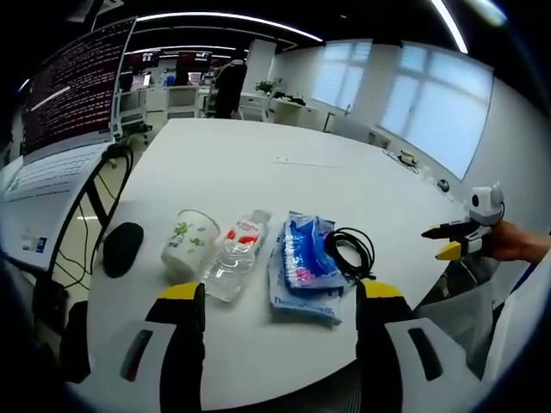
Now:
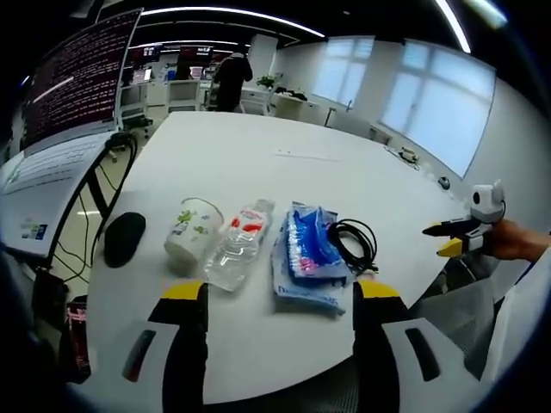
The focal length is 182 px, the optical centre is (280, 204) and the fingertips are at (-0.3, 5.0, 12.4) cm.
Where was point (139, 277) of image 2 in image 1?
[137, 287]
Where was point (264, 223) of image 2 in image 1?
[260, 234]
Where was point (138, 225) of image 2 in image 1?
[135, 237]
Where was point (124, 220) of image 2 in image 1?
[122, 231]
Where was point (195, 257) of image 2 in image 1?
[191, 269]
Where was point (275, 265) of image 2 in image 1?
[272, 276]
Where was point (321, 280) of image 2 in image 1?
[318, 291]
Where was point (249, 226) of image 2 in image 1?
[244, 238]
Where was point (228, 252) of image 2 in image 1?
[224, 264]
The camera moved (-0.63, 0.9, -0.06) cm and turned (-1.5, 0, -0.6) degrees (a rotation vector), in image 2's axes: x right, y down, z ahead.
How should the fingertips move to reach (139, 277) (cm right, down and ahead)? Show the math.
In image 1: (137, 287)
Lens distortion: too large to triangulate
Depth ≈ 17.9 cm
Right of the camera ≈ -19.5 cm
Down from the camera ≈ 10.0 cm
Offset = (right, down, depth) - fingertips = (-19.5, 10.0, 17.9) - (-0.3, 5.0, 12.4) = (-19.2, 5.0, 5.5) cm
Between the fingers? no
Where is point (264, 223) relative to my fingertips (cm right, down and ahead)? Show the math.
In image 1: (260, 234)
Lens distortion: small
With the camera's turn undone = (260, 234) rotated by (1.5, 0, 0.6) degrees = (260, 229)
Shift in y = 229 - 223 = 6 px, too small to triangulate
Depth ≈ 26.1 cm
Right of the camera = (x - centre x) * depth / focal length = (264 - 280) * 26.1 / 182 = -2.3 cm
Down from the camera = (y - centre y) * depth / focal length = (223 - 204) * 26.1 / 182 = 2.7 cm
Offset = (right, down, depth) - fingertips = (-2.3, 2.7, 26.1) - (-0.3, 5.0, 12.4) = (-2.0, -2.3, 13.7) cm
Between the fingers? no
